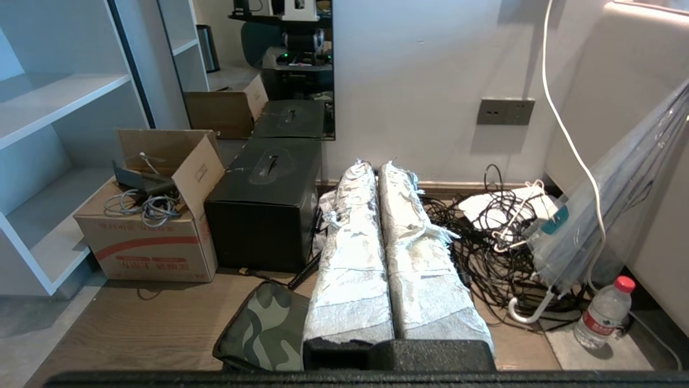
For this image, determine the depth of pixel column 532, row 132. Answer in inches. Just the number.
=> 46.7
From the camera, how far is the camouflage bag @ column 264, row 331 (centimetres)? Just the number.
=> 67.8
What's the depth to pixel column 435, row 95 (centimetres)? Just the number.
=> 112.4
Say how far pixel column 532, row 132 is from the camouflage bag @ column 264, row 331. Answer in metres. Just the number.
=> 1.063
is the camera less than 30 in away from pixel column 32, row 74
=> No
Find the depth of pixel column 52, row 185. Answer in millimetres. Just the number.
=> 1195
